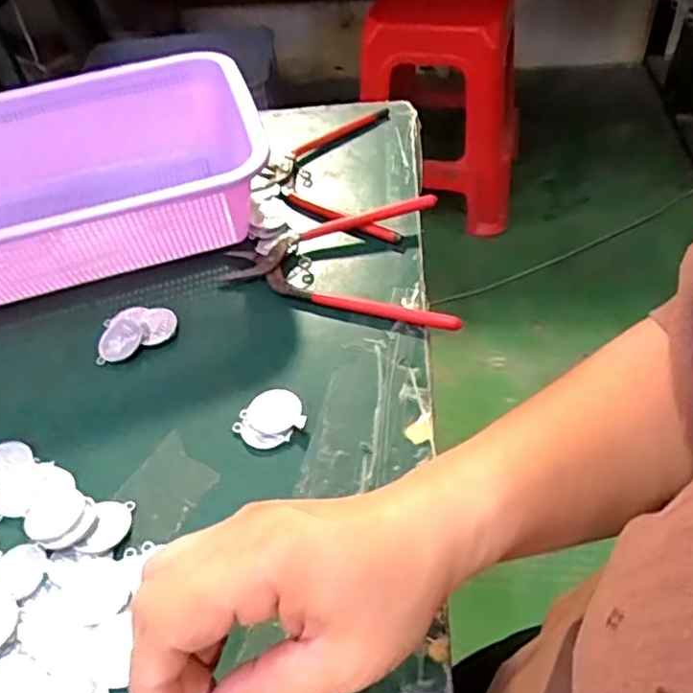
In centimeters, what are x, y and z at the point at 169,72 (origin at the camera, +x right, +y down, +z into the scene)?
(-14.0, -21.6, 50.7)

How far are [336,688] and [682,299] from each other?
0.22 m

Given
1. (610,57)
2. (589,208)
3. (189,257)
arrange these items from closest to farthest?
(189,257) < (589,208) < (610,57)

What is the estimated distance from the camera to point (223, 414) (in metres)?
0.37

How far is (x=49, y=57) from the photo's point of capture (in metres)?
1.66

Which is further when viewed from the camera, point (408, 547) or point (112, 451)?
point (112, 451)

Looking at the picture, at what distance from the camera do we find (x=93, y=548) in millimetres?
314

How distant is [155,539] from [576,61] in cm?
235.6

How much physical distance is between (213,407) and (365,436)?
9.1cm

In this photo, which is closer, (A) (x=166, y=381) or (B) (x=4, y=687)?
(B) (x=4, y=687)

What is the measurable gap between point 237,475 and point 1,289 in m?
0.22

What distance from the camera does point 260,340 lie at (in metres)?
0.40

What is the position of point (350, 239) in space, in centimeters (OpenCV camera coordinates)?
(0.3, -7.7, 46.0)

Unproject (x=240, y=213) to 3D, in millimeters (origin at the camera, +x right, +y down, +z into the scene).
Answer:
(-72, -90, 433)

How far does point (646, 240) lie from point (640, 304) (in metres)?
0.14

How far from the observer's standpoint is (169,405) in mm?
375

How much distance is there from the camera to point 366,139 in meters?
0.53

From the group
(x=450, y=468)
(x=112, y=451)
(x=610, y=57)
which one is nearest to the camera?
(x=450, y=468)

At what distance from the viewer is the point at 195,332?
41.2cm

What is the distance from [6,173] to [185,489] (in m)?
0.34

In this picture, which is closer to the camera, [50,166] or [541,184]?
[50,166]

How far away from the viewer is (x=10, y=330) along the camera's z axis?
426 mm

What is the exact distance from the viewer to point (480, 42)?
1222 millimetres
